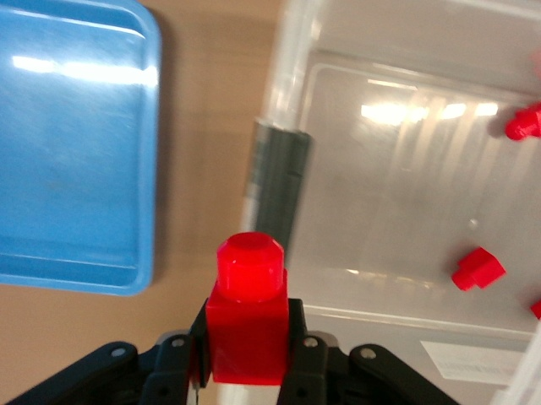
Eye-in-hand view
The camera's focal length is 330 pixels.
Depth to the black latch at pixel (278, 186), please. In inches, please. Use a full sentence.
From the lens, the black latch at pixel (278, 186) is about 8.9 in away.
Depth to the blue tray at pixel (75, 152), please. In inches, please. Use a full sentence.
From the lens, the blue tray at pixel (75, 152) is about 14.9 in away.
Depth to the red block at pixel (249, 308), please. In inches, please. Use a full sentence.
From the lens, the red block at pixel (249, 308) is about 4.9 in away.
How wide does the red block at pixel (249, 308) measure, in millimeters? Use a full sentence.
The width of the red block at pixel (249, 308) is 32 mm.
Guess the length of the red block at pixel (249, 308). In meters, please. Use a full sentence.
The physical length of the red block at pixel (249, 308) comes to roughly 0.060 m.
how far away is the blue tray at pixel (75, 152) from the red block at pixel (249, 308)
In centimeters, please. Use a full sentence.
The real-world distance between the red block at pixel (249, 308) and the blue tray at pixel (75, 152) is approximately 35.2 cm.
